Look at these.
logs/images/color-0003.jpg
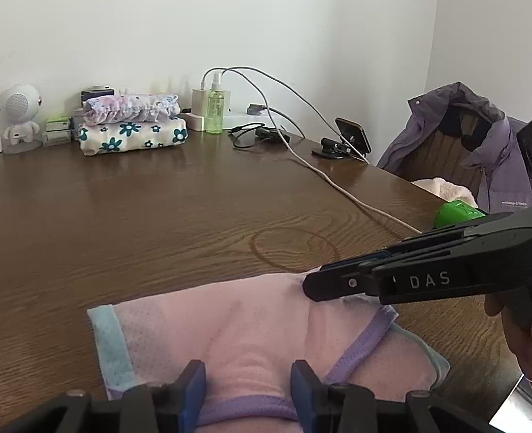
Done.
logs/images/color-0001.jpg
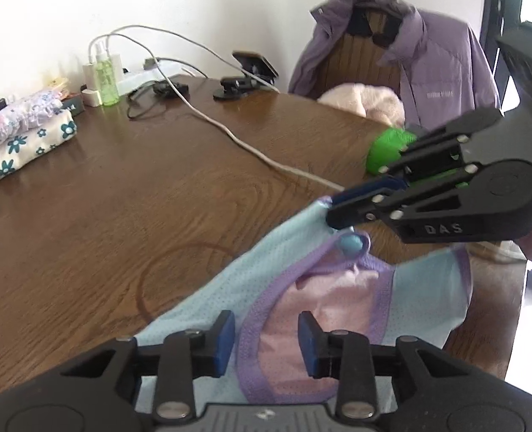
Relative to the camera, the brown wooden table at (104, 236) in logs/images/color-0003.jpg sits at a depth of 29.7 centimetres.
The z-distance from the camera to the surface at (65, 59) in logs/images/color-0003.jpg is 61.2 centimetres.
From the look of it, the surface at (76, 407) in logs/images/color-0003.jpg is 7.2 centimetres from the camera.
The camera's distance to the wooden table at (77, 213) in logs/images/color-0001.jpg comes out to 26.5 centimetres.
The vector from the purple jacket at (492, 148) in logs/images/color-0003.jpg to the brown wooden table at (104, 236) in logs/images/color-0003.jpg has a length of 86.7 centimetres.
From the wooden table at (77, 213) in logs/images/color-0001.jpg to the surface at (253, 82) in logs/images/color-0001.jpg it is 35.7 centimetres.
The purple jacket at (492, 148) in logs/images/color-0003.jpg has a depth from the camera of 76.3 centimetres.
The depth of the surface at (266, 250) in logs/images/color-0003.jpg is 30.2 centimetres.
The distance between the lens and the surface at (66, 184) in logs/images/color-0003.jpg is 40.9 centimetres.
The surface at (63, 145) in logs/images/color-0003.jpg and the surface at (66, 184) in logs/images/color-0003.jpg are 25.2 centimetres apart.
